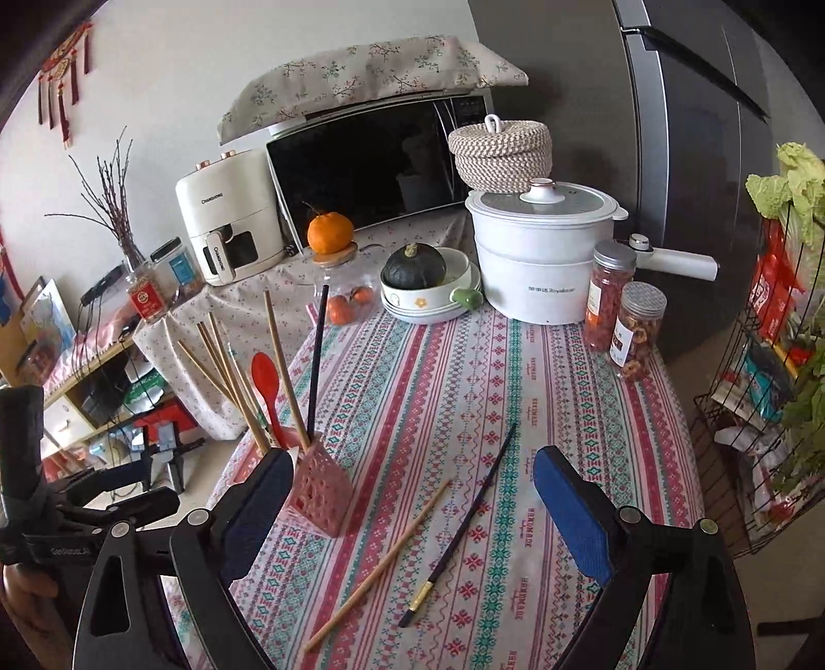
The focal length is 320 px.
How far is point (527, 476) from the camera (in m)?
0.295
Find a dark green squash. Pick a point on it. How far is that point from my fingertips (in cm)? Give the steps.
Where the fingertips would meet: pixel (417, 449), depth ≈ 12.9 cm
Dark green squash: pixel (416, 266), depth ≈ 46.9 cm
Ahead = object depth - fingertip depth = 46.9 - 12.9 = 34.0 cm
Right of the fingertips ≈ 0.2 cm
Down from the fingertips ≈ -18.3 cm
Straight-line distance = sqrt(ahead^2 + right^2 + down^2) = sqrt(34.0^2 + 0.2^2 + (-18.3)^2) = 38.6 cm
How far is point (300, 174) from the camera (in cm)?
49.1
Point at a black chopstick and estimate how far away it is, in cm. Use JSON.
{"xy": [479, 499], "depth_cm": 28.6}
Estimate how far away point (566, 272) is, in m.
0.368
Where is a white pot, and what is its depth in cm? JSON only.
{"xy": [554, 224], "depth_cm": 32.2}
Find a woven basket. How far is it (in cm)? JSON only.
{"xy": [499, 154], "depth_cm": 35.8}
